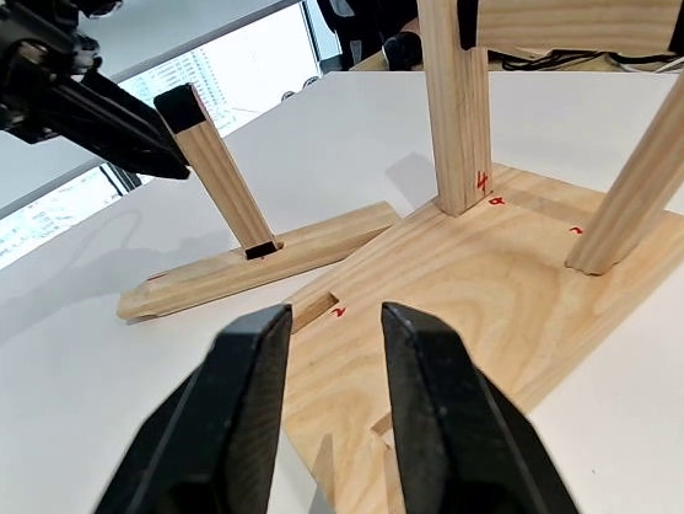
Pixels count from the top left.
Point (608, 12) — depth? (Unit: centimeters) Reply in plain English. Answer: 16.0 cm.
Which is more close to camera, point (521, 311) or point (613, 85)? Reply in plain English. Answer: Point (521, 311) is in front.
What's the depth of point (649, 23) in this frame? (Unit: centimeters) Reply in plain English. Answer: Roughly 15.0 cm.
Is point (608, 498) less than 30 cm out from the lens? Answer yes or no. Answer: yes
How far is point (299, 295) from where the picture was taken? (Unit: centimeters) Reply in plain English. Answer: 23.9 cm, roughly.
